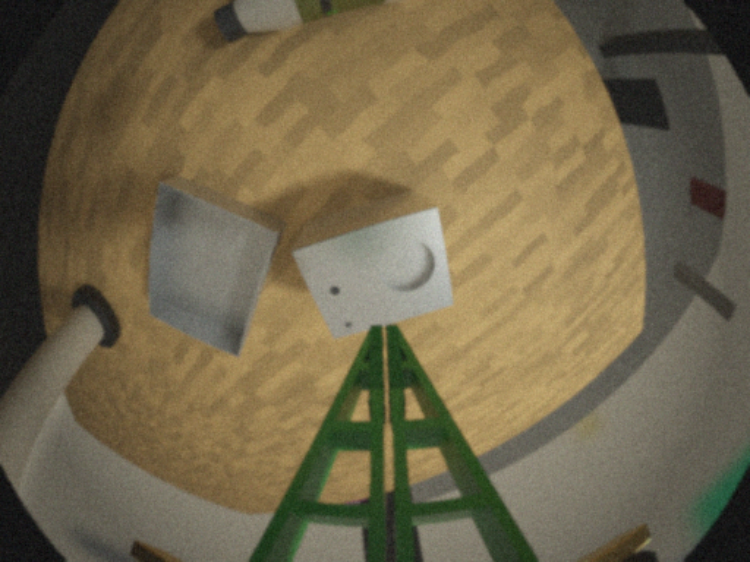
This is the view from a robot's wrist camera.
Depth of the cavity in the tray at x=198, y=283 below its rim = 2.5 cm
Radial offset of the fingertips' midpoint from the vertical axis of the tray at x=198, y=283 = 13.4 cm
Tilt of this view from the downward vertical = 29°
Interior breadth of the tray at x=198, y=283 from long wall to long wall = 9.7 cm
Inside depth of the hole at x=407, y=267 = 0.5 cm
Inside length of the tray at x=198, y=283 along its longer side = 12.4 cm
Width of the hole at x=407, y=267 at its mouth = 3.3 cm
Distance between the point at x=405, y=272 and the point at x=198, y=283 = 18.0 cm
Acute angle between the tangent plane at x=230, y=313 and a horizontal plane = 0°
